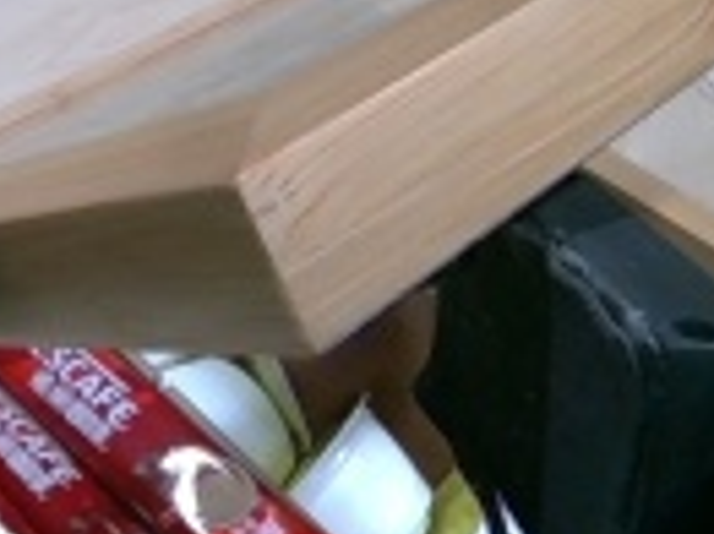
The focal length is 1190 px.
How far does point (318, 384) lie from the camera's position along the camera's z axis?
0.906 feet

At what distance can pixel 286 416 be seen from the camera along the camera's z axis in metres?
0.275

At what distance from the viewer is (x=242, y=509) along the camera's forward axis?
0.765 ft

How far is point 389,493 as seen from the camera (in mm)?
281

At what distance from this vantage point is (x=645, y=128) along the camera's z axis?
47.9 cm

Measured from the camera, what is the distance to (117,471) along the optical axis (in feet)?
0.780

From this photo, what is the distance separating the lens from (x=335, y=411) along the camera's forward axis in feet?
0.924

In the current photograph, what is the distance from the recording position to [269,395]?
27.3cm

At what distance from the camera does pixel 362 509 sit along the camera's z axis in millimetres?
278
